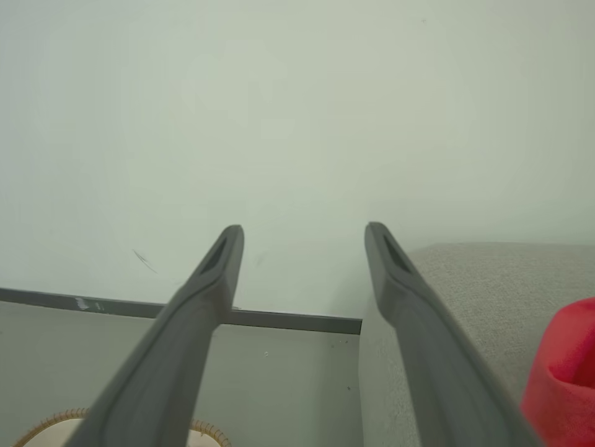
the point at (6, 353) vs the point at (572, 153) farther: point at (6, 353)
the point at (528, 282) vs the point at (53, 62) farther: point at (53, 62)
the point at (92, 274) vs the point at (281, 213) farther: point at (92, 274)
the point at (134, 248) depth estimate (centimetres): 62
